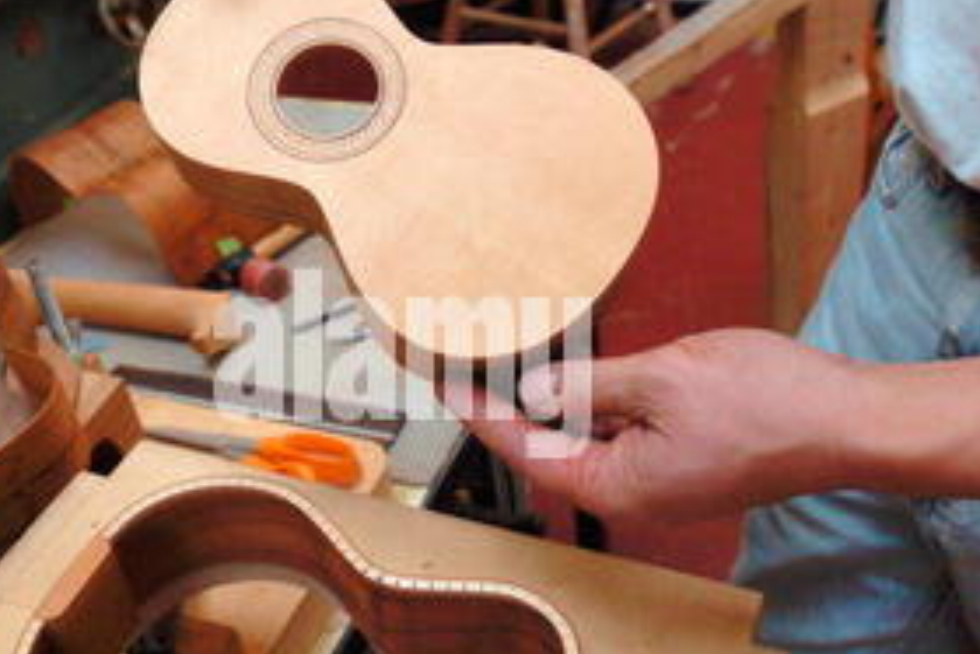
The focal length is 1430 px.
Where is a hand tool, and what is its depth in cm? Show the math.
Pixel: (278, 452)
Edges: (148, 431), (362, 466)
Apparent size = sqrt((362 - 148)^2 + (466 - 431)^2) = 217 px
Physical size ≈ 11.9 cm
Distance = focal length * physical size / apparent size = 1430 * 11.9 / 217 = 78.4 cm
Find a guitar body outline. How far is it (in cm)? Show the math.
Pixel: (421, 169)
Edges: (159, 22), (621, 271)
Apparent size = sqrt((621 - 159)^2 + (271 - 22)^2) = 525 px
Physical size ≈ 24.3 cm
Distance = focal length * physical size / apparent size = 1430 * 24.3 / 525 = 66.2 cm
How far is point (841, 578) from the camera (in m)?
0.80
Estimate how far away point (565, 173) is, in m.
0.64
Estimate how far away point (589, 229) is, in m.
0.63
